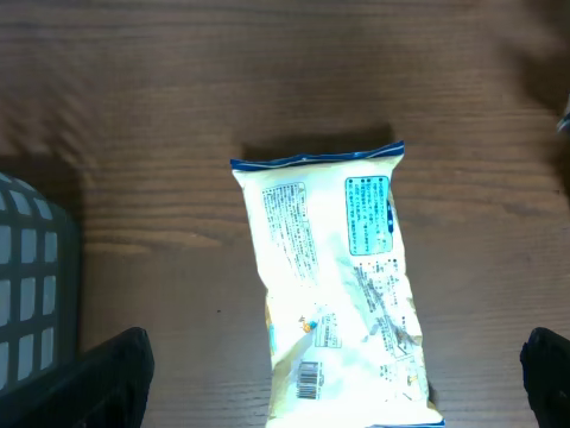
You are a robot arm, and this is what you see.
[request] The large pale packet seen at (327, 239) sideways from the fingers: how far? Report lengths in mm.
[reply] 5 millimeters left or so.
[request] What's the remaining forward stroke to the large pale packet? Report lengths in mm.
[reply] Roughly 176 millimeters.
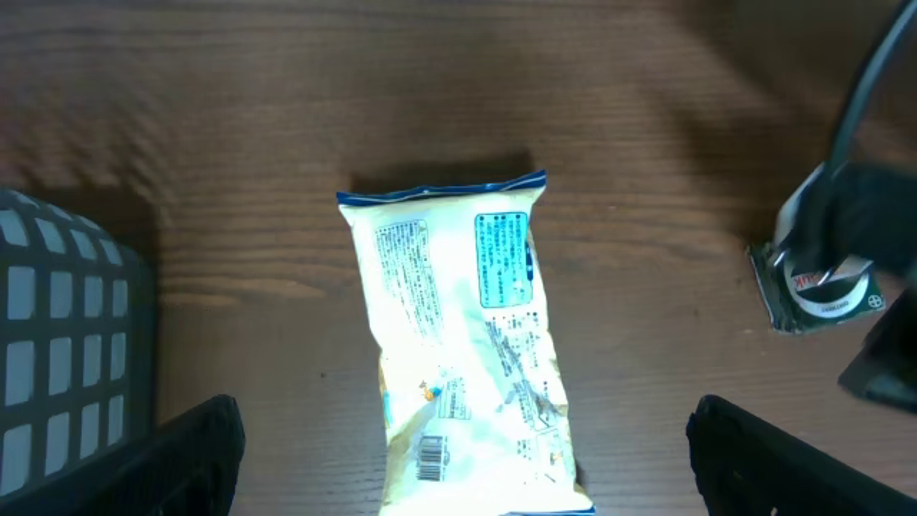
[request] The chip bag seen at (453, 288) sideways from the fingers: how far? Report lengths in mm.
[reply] 5 millimeters left or so.
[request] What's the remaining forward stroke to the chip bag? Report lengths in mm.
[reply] Roughly 176 millimeters.
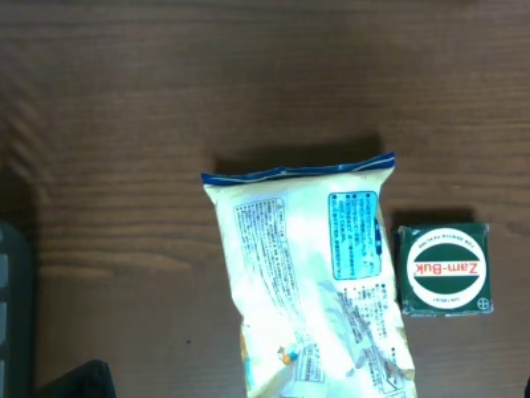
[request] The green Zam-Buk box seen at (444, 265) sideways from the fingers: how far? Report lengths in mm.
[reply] 88 millimeters right or so.
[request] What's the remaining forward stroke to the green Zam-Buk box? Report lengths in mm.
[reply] Roughly 187 millimeters.
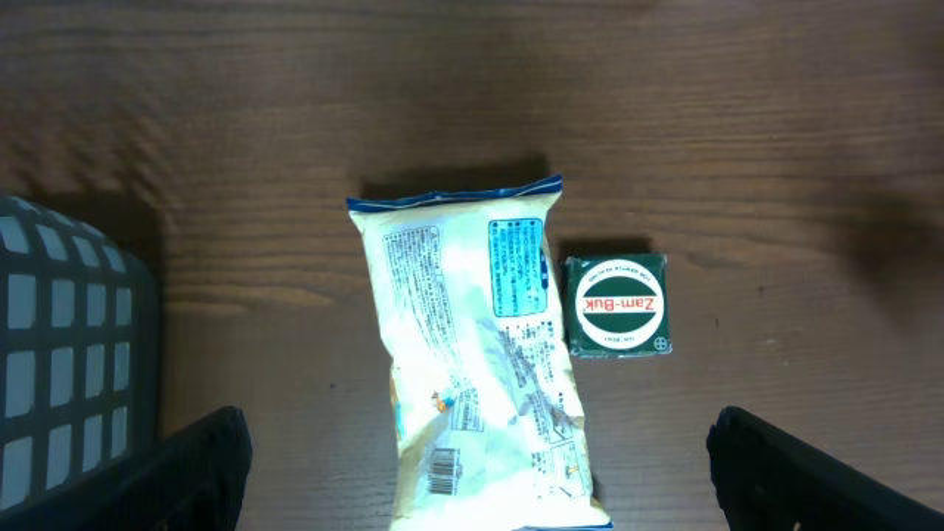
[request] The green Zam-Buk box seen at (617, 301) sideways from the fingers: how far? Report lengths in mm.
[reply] 88 millimeters right or so.
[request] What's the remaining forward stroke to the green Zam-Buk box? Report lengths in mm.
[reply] Roughly 187 millimeters.
